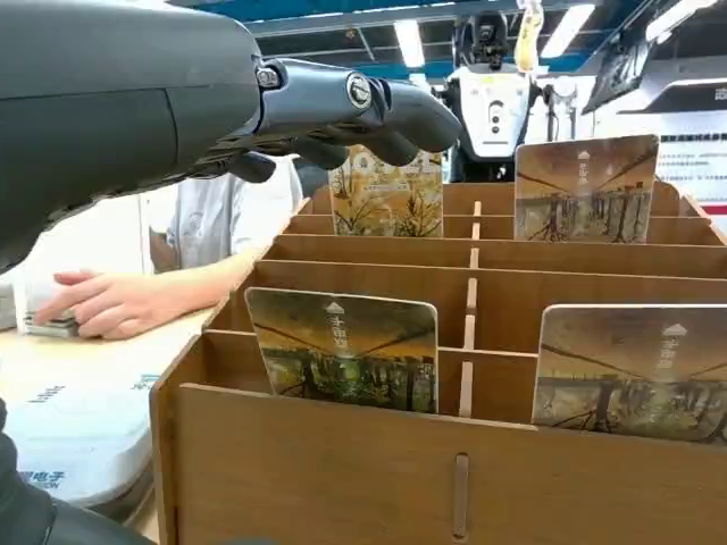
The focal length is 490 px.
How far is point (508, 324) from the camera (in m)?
0.182
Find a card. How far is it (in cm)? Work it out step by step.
Pixel: (584, 178)
Edges: (586, 140), (586, 241)
Span in the image = 241 - 140 = 101 px
Real span ≈ 4.0 cm
Distance = focal length · real span / span in the image = 490 · 4.0 / 101 = 19.4 cm
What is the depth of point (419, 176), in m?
0.206
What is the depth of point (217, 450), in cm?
14.9
